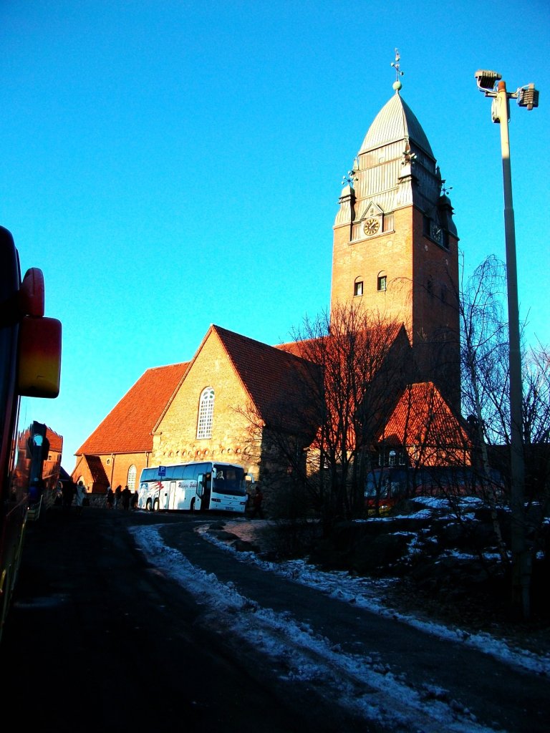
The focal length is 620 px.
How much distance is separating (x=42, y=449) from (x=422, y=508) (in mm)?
11100

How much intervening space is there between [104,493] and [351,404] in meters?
38.4

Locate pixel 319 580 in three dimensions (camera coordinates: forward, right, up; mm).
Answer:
(10859, 782, -3746)

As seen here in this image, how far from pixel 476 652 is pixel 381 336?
12421 millimetres

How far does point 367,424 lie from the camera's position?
16.2m

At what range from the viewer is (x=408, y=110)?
52.2 m

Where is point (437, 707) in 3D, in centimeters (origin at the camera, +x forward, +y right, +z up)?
(480, 125, -264)

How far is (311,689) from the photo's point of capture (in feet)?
16.7

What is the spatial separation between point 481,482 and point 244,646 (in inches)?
163

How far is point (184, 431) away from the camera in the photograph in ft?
132

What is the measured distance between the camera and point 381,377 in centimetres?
1673

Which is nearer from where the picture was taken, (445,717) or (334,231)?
(445,717)

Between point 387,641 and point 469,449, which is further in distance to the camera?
point 469,449

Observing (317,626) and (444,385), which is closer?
(317,626)

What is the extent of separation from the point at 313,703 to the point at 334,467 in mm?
11207

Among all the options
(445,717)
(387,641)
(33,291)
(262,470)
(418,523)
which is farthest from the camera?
(262,470)

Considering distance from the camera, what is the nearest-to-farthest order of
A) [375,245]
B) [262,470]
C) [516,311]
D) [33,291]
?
[33,291], [516,311], [262,470], [375,245]

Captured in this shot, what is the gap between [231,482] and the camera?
32.4 meters

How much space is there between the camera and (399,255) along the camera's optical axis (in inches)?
1858

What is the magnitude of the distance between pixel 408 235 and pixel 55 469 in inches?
1174

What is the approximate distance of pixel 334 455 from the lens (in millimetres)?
16094

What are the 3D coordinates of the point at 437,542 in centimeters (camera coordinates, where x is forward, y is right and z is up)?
(1086, 285, -307)

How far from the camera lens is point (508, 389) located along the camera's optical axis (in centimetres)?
834
